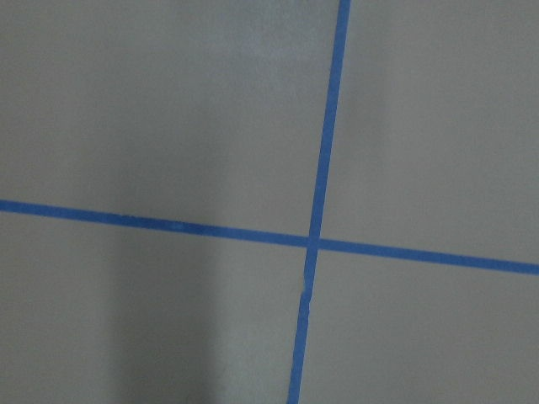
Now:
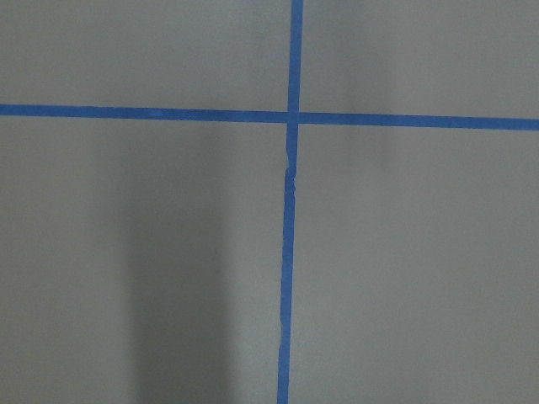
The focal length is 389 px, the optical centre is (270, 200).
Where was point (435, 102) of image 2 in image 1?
[451, 240]
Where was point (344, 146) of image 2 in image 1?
[360, 275]
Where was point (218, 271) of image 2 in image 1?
[224, 390]
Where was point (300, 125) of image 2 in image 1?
[319, 251]
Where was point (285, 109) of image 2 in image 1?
[307, 235]
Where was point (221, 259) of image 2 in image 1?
[229, 379]
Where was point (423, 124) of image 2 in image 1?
[438, 260]
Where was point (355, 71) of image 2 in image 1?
[378, 204]
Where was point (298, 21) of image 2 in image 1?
[327, 150]
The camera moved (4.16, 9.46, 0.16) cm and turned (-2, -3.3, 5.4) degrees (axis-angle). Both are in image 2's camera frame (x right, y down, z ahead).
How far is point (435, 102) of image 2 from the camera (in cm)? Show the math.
Match in image 1: (451, 240)
Lens distortion: small
Without the rotation = (451, 240) rotated by (2, 3.3, -5.4) degrees = (481, 209)
Disparity in y = 209 - 102 = 107 px
Pixels from centre = 209 - 200 = 9 px
Depth = (focal length × move down - pixels from centre × move ahead) / disparity = (389 × 9.46 - 9 × 0.16) / 107 = (3679.94 - 1.44) / 107 = 3678.5 / 107 = 34.4 cm
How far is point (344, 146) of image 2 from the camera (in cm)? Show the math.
Match in image 1: (360, 275)
Lens distortion: small
Without the rotation = (360, 275) rotated by (2, 3.3, -5.4) degrees = (389, 252)
Disparity in y = 252 - 146 = 106 px
Pixels from centre = 252 - 200 = 52 px
Depth = (focal length × move down - pixels from centre × move ahead) / disparity = (389 × 9.46 - 52 × 0.16) / 106 = (3679.94 - 8.32) / 106 = 3671.62 / 106 = 34.6 cm
